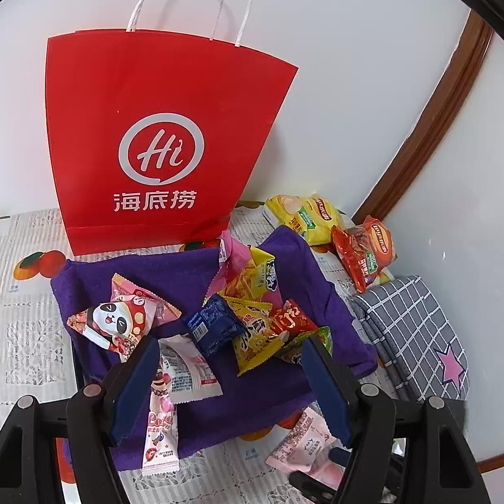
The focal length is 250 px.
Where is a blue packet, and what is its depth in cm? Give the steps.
Position in the image: (215, 324)
Opposite edges: (200, 309), (225, 342)
Span in the image = √((225 - 200)² + (342 - 309)²) = 41 px
Physical span ≈ 4.4 cm
Depth = focal length · physical span / span in the image = 250 · 4.4 / 41 = 26.8 cm
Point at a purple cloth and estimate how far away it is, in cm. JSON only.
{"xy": [256, 399], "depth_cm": 24.6}
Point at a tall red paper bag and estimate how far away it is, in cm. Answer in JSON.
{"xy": [159, 122], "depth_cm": 18.4}
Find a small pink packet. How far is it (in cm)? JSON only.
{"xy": [123, 287], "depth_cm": 23.8}
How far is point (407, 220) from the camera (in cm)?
54.3
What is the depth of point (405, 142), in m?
0.453
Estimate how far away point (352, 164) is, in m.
0.482
